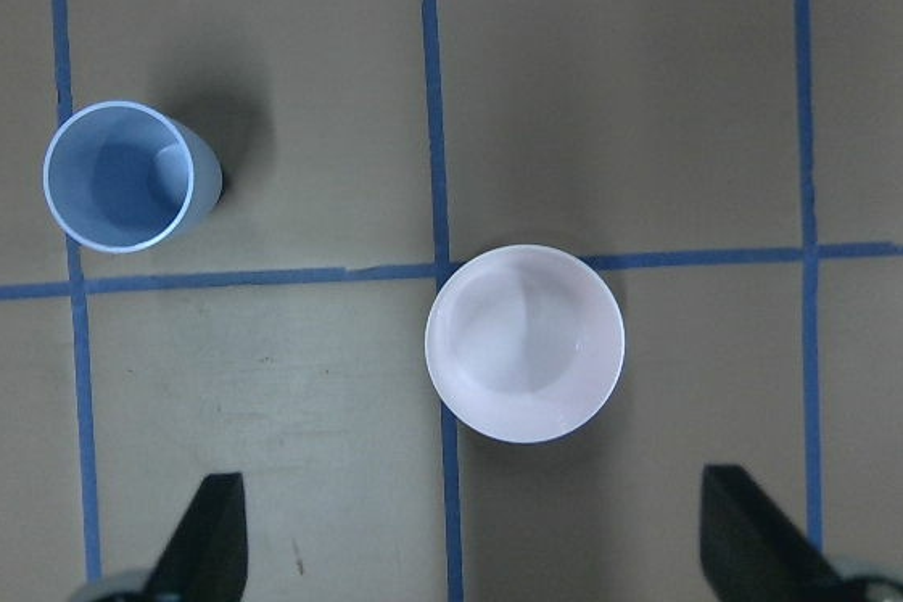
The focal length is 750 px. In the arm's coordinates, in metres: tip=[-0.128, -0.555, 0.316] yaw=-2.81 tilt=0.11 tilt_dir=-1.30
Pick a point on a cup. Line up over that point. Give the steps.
Cup: pixel (132, 179)
Spot straight below the gripper: (432, 311)
Gap right in the picture ~ -0.186 m
Gap up in the picture ~ 0.084 m
Picture right, in the arm's axes = (cos(yaw), sin(yaw)) = (cos(-2.81), sin(-2.81)) = (-0.946, -0.326)
Picture up, in the arm's axes = (-sin(yaw), cos(yaw)) = (0.326, -0.946)
Move = gap right * picture right + gap up * picture up = -0.186 * (-0.946, -0.326) + 0.084 * (0.326, -0.946) = (0.203, -0.019) m
Target = tip + move = (-0.128, -0.555) + (0.203, -0.019) = (0.075, -0.574) m
Distance to move = sqrt(0.203**2 + (-0.019)**2) = 0.204 m
Lined up before the move (within 0.02 m)? 0.204 >= 0.02, so no
